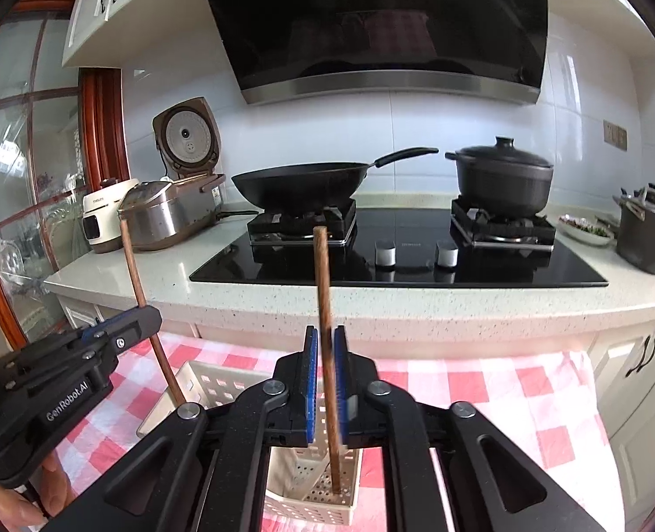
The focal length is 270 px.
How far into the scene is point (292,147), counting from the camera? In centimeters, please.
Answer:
83.4 centimeters
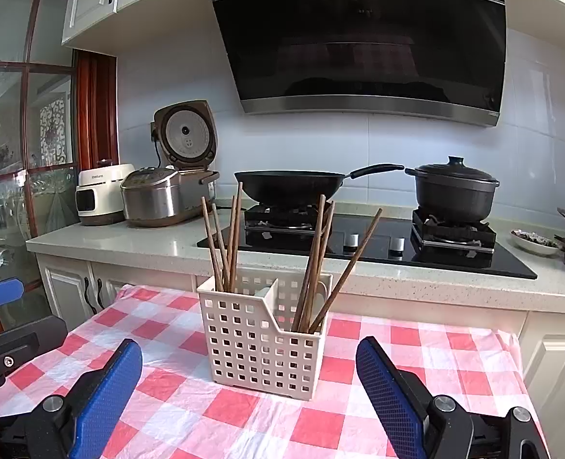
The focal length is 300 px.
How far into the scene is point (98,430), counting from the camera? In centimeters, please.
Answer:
5.6 centimeters
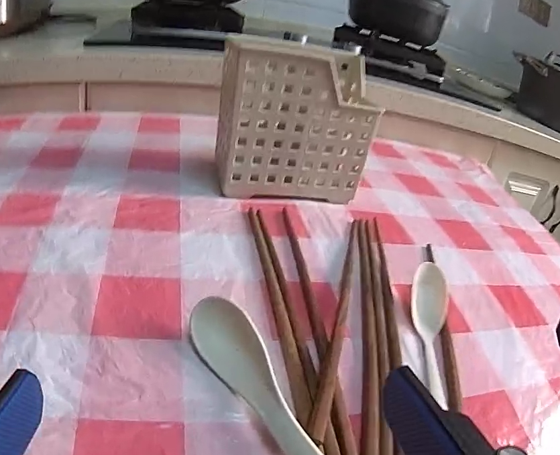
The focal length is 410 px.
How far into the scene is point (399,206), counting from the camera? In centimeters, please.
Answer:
46.8 centimeters
